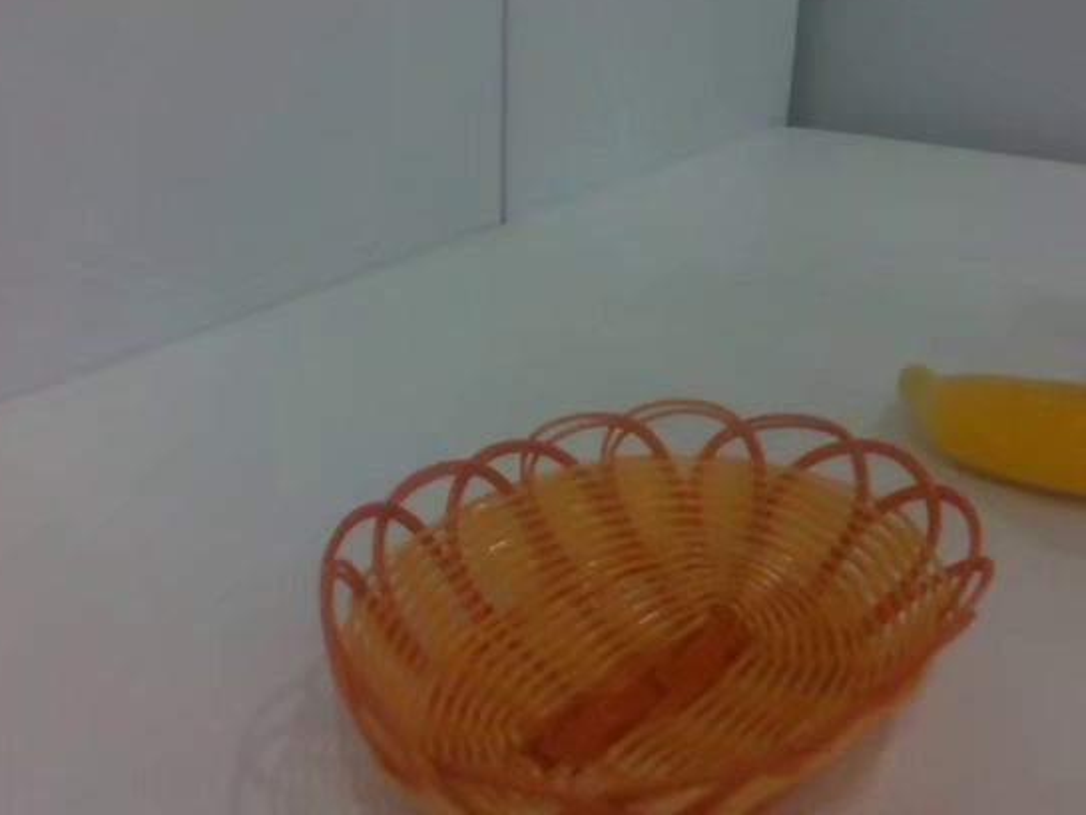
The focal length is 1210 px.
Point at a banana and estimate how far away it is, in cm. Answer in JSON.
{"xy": [1001, 429], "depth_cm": 40.5}
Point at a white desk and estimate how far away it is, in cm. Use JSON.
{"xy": [108, 616], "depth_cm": 35.2}
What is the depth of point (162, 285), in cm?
53.2
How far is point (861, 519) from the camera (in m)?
0.333
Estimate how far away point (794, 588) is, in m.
0.333
